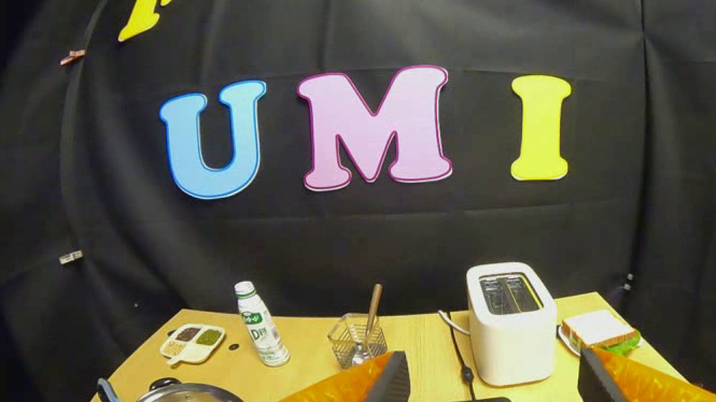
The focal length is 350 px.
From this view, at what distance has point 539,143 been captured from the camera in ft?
2.494

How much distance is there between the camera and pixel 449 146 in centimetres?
79.0

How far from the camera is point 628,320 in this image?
0.822 m

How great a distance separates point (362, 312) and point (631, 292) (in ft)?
2.843

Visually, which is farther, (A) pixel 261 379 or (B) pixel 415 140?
(B) pixel 415 140

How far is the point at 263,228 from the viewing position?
90.2cm

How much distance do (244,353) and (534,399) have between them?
60.8 centimetres

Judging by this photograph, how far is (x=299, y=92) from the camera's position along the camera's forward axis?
0.800 m

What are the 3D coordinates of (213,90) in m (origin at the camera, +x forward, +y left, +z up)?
(0.826, 0.415, 0.315)

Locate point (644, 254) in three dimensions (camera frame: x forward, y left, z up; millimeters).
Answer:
(766, -849, -194)

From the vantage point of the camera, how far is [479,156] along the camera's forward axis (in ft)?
2.583

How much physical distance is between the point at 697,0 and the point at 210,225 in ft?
5.073

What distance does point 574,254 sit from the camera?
82.0 cm

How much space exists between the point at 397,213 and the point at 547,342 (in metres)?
0.511

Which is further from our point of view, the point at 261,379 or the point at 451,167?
the point at 451,167

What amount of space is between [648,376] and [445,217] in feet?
2.531

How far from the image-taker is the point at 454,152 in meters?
0.792

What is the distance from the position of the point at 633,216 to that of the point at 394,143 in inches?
29.33

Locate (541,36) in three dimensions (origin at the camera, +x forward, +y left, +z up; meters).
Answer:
(0.693, -0.421, 0.491)

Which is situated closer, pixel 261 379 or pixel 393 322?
pixel 261 379

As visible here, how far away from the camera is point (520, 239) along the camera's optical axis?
82.6 centimetres
